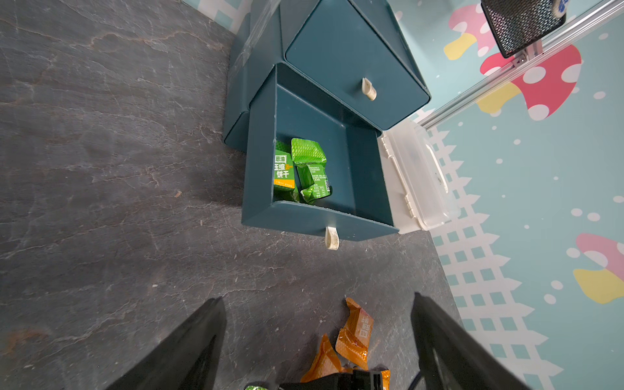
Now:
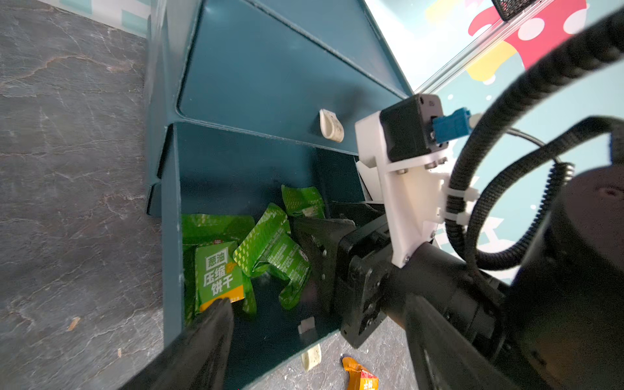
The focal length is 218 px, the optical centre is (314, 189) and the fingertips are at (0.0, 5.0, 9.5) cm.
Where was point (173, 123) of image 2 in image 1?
[278, 63]
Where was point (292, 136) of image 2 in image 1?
[338, 95]
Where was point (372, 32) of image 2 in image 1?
[401, 45]
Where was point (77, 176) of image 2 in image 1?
[186, 107]
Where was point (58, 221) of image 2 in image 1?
[174, 130]
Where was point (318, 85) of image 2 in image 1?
[366, 58]
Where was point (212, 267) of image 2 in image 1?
[277, 162]
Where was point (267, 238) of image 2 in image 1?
[311, 158]
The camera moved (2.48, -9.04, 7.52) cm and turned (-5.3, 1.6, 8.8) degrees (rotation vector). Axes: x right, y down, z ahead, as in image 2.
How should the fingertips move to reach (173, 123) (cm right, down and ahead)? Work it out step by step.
Same point in image 1: (278, 63)
Lens distortion: small, but non-square pixels can throw off triangulation
Depth by eye ≈ 12.3 cm
Right of the camera ≈ -8.0 cm
Down from the camera ≈ -3.5 cm
Offset = (right, down, depth) − fingertips = (-8.0, -3.5, 12.3) − (0.0, 5.0, 9.5) = (-8.0, -8.5, 2.8) cm
Between the fingers? no
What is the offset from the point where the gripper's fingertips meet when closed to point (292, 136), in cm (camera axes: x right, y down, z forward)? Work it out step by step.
Same point in image 1: (338, 95)
Lens distortion: small, but non-square pixels can throw off triangulation
Depth by eye ≈ 16.5 cm
Right of the camera ≈ -1.7 cm
Down from the camera ≈ -3.7 cm
Offset = (right, down, depth) − fingertips = (-1.7, -3.7, 16.5) − (0.0, 5.0, 9.5) = (-1.7, -8.7, 7.0) cm
Between the fingers? no
